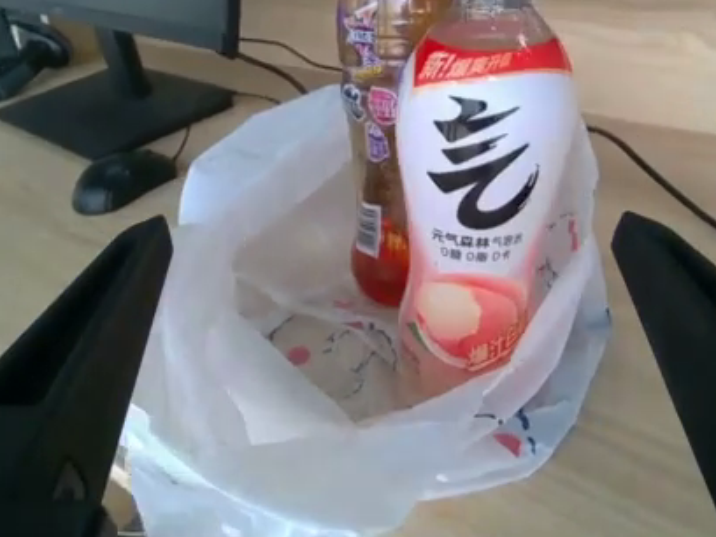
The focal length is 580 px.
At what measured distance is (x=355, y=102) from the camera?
0.270 metres

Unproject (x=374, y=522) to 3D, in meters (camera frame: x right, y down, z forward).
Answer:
(0.005, 0.075, 0.172)

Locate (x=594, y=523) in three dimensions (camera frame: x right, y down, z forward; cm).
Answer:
(9.5, 10.3, 23.3)

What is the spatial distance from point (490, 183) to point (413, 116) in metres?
0.034

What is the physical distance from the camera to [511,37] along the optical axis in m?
0.176

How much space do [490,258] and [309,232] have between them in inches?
6.50

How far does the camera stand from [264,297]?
33.5 cm

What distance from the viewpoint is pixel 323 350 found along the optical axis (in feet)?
1.035

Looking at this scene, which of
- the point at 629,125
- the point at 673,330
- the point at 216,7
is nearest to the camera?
the point at 673,330

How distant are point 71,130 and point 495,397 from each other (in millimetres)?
525

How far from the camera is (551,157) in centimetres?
19.3

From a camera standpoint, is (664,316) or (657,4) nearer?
(664,316)

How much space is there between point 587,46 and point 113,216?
0.441 meters

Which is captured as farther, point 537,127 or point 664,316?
point 537,127

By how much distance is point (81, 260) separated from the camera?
0.403 m

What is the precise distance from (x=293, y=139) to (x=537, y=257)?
16.8 centimetres

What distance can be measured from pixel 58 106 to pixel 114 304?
2.104 ft

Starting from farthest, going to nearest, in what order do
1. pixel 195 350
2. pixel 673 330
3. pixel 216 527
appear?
pixel 195 350 > pixel 216 527 > pixel 673 330

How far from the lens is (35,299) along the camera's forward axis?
0.369 metres

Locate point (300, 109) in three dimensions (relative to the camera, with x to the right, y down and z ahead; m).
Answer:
(-0.036, -0.101, 0.366)

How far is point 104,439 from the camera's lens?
0.087 m

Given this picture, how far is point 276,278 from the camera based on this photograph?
1.127 ft

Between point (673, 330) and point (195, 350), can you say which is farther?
point (195, 350)
